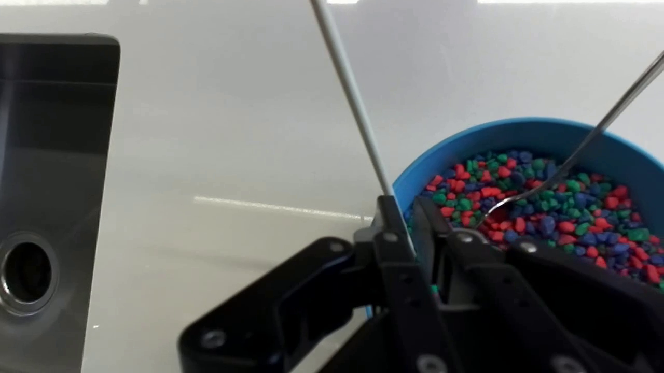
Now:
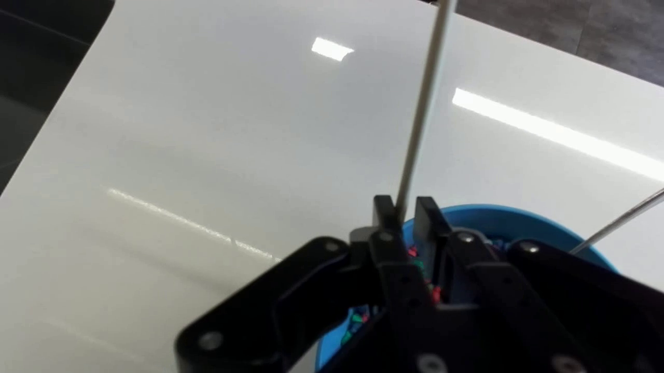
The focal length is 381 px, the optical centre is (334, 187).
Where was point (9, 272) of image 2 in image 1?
[121, 291]
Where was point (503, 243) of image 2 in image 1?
[518, 153]
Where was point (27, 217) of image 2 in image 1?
[118, 247]
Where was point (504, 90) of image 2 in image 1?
out of view
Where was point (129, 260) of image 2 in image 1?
[202, 259]
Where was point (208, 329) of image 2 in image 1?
on the gripper
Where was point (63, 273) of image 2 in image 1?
[158, 282]
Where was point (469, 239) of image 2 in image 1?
on the gripper
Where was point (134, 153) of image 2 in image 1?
[176, 170]
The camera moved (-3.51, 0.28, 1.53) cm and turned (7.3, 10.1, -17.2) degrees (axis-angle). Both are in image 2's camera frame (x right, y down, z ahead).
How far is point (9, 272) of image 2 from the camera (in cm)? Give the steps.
Match in image 1: (121, 291)
Lens distortion: small
Corrected for the turn = (121, 291) rotated by (-7.3, -10.1, 17.2) degrees = (-22, 271)
Disparity in x = -22 - 9 = -31 px
Pixels from centre = -22 - 334 = -356 px
Depth = (focal length * move right - pixels from centre * move ahead) / disparity = (381 * (-3.51) - (-356) * 1.53) / (-31) = (-1337.31 - (-544.68)) / (-31) = -792.63 / (-31) = 25.6 cm
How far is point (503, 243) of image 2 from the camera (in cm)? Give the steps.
Match in image 1: (518, 153)
Lens distortion: small
Corrected for the turn = (518, 153) rotated by (-7.3, -10.1, 17.2) degrees = (437, 245)
Disparity in x = 437 - 503 = -66 px
Pixels from centre = 437 - 334 = 103 px
Depth = (focal length * move right - pixels from centre * move ahead) / disparity = (381 * (-3.51) - 103 * 1.53) / (-66) = (-1337.31 - 157.59) / (-66) = -1494.9 / (-66) = 22.7 cm
